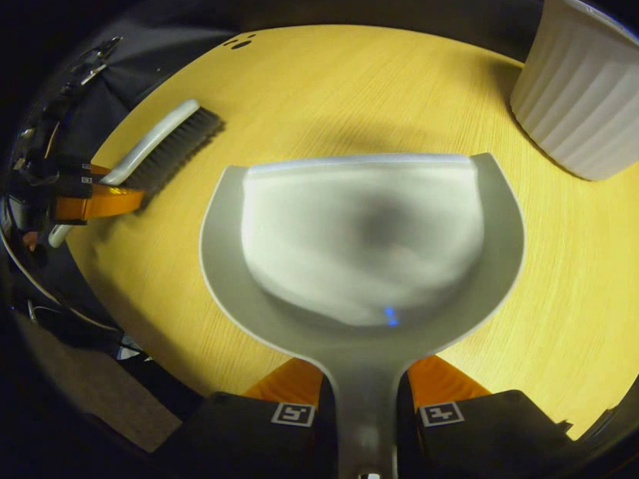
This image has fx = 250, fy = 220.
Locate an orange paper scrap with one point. Can't see any orange paper scrap
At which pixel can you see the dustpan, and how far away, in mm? x=364, y=237, 166 mm
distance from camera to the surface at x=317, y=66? Approx. 273 mm
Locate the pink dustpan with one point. Not visible
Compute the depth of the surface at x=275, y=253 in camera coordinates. Approx. 176 mm
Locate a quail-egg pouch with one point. Not in this picture
